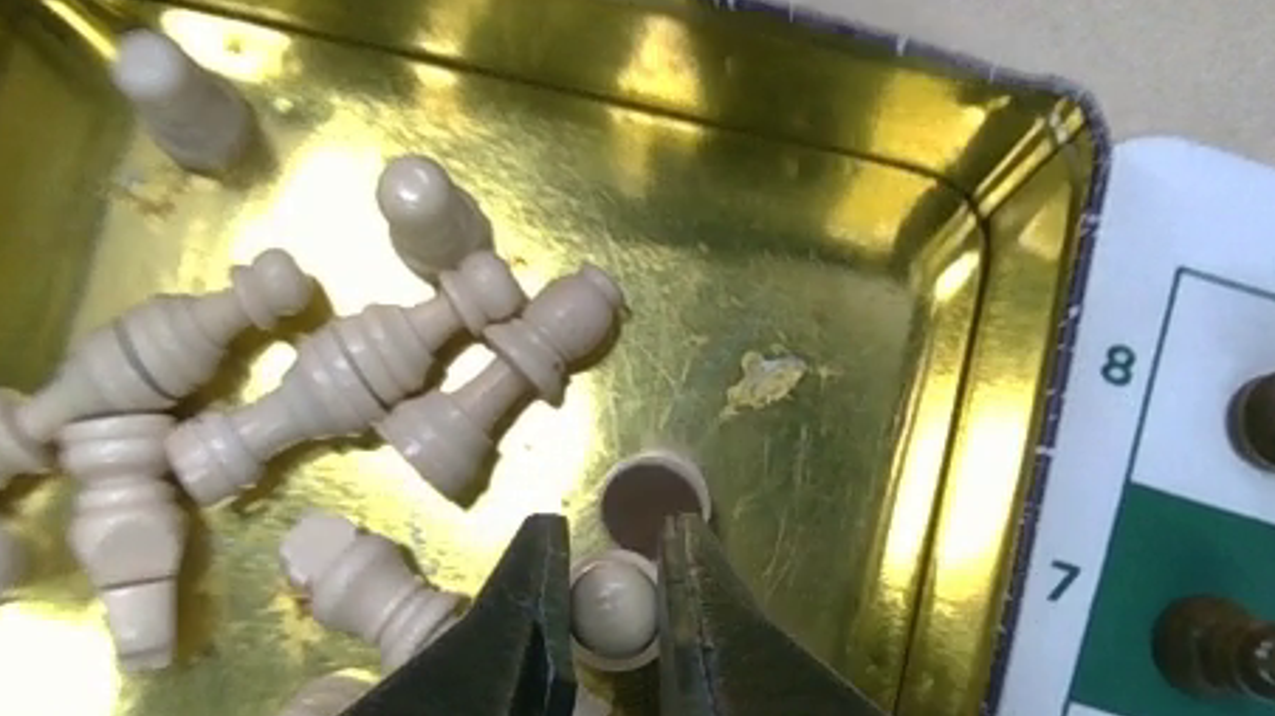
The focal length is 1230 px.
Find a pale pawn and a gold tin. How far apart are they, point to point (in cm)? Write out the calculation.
Pale pawn: at (111, 449), depth ≈ 18.1 cm
Gold tin: at (827, 184), depth ≈ 20.0 cm
Gap across the image ≈ 11.7 cm
Depth gap = 20.0 − 18.1 = 1.9 cm
Straight-line distance = √(gap across the image² + depth gap²) = √(11.7² + 1.9²) = 11.9 cm
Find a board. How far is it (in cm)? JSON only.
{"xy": [1267, 269], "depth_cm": 20.2}
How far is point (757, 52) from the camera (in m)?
0.165
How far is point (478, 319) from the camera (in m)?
0.188
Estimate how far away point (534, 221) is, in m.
0.201
